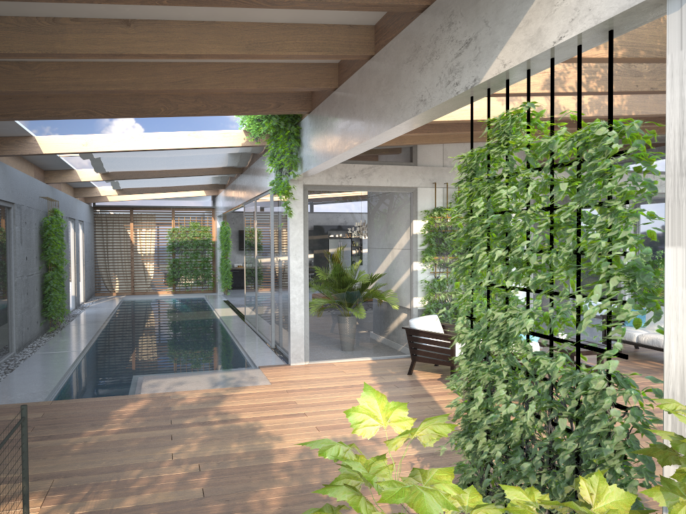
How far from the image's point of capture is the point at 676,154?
215 cm

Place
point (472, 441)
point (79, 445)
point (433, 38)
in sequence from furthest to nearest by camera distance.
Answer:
1. point (79, 445)
2. point (433, 38)
3. point (472, 441)

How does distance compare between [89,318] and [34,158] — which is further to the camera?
[89,318]

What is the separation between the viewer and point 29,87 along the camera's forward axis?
212 inches

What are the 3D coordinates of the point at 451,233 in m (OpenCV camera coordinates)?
(0.70, -0.15, 3.83)

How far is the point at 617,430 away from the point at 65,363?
8486mm

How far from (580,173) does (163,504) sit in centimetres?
343

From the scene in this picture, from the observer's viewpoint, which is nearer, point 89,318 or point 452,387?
point 452,387

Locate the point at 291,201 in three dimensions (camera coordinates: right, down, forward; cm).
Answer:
(-75, -81, 864)

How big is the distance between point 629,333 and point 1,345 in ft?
31.7

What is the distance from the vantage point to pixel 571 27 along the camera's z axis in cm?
262

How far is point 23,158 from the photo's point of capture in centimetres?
1077

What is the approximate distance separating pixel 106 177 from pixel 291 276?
6553mm

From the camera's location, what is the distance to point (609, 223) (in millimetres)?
2508

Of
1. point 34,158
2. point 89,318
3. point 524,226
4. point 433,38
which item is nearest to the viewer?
point 524,226

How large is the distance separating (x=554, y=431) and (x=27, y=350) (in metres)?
9.74

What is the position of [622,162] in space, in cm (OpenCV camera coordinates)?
(486, -165, 1036)

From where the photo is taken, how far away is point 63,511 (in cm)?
400

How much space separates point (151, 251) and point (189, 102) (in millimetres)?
15619

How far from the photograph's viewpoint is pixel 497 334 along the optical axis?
3.25 metres

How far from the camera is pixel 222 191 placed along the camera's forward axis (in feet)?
60.5

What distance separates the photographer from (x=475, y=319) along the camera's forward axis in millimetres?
3581

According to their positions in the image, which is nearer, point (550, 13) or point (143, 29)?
point (550, 13)
